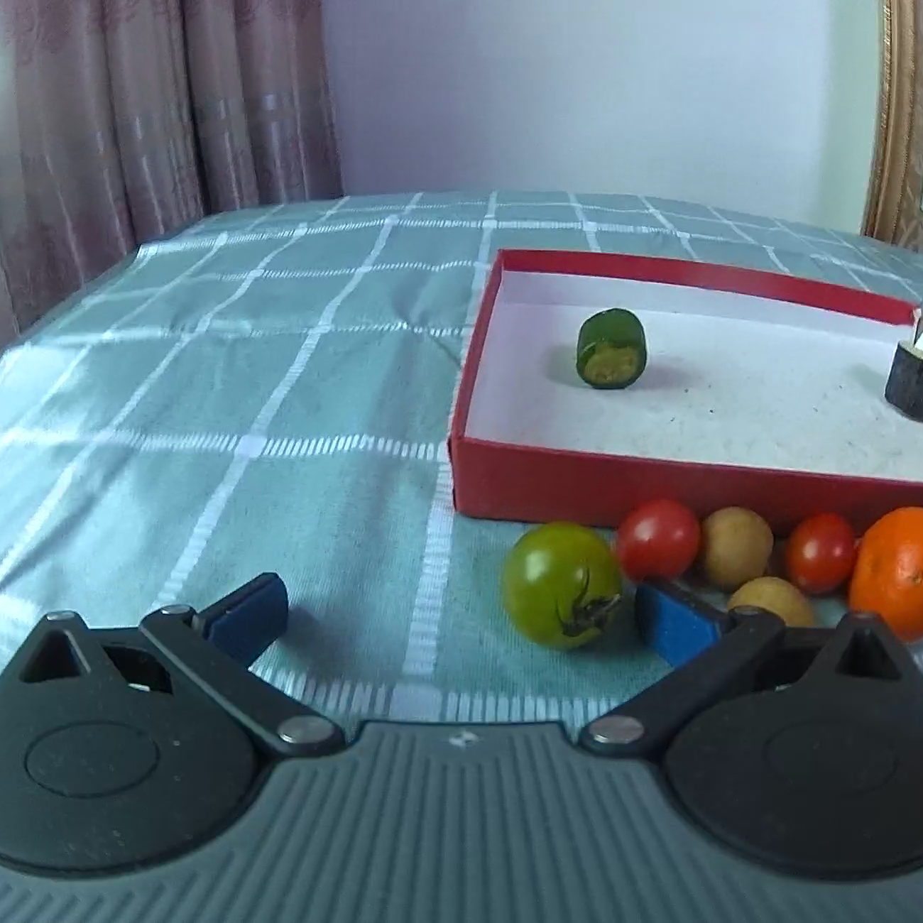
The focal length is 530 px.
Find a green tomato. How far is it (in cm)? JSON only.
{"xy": [561, 584], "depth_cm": 12.8}
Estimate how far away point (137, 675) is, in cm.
8.0
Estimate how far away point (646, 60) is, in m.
0.811
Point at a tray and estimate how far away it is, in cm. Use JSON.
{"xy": [759, 405], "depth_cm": 22.9}
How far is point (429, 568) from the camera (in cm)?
16.6
